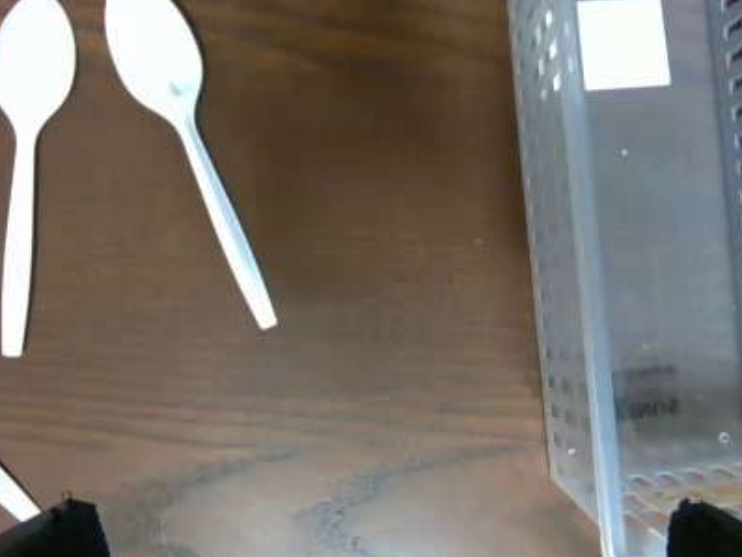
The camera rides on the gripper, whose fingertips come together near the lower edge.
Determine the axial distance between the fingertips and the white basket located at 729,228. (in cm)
22.4 centimetres ahead.

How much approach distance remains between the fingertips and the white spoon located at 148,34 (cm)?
24.0 centimetres from the fingertips.

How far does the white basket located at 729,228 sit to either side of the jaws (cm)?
Around 17.7 centimetres to the right.

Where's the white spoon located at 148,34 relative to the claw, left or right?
Left!

